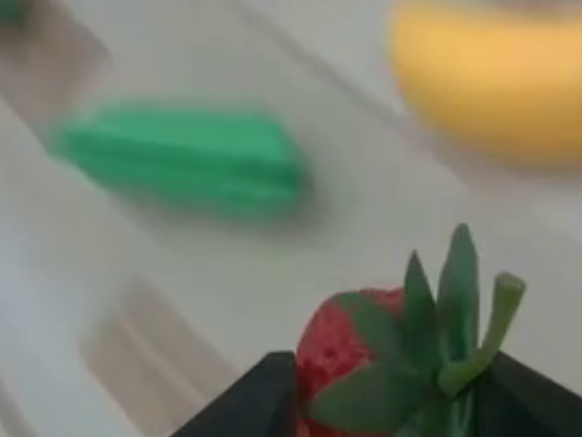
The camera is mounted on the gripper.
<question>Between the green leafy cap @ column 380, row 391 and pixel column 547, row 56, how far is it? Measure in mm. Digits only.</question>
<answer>113</answer>
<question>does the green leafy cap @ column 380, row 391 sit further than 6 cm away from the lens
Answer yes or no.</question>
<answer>yes</answer>
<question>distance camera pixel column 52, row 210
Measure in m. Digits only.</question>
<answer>0.285</answer>
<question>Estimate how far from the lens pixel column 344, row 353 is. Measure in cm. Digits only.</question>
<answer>10.1</answer>
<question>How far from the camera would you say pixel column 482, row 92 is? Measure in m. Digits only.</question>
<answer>0.185</answer>
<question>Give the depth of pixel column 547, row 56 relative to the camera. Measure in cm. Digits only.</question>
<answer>17.8</answer>
